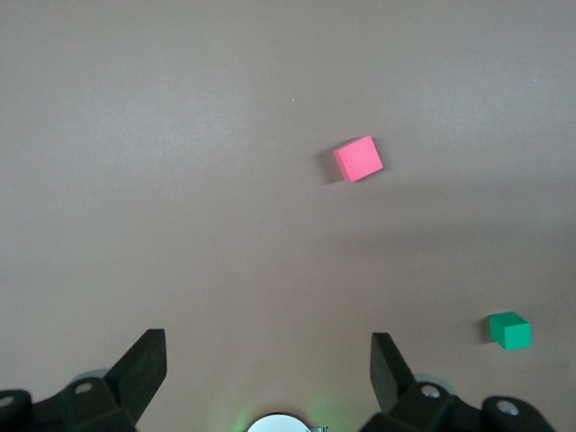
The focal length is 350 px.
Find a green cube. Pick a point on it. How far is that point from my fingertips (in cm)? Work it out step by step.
Where the fingertips would meet: pixel (268, 351), depth ≈ 16.4 cm
Green cube: pixel (510, 330), depth ≈ 65.6 cm
Ahead = object depth − fingertip depth = 65.6 − 16.4 = 49.2 cm
Right of the fingertips ≈ 42.7 cm
Down from the fingertips ≈ 14.8 cm
Straight-line distance = √(ahead² + right² + down²) = √(49.2² + 42.7² + 14.8²) = 66.8 cm
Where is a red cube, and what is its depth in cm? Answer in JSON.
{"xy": [359, 159], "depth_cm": 57.9}
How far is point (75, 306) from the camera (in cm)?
68.0
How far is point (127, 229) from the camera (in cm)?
65.3
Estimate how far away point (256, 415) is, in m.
0.735
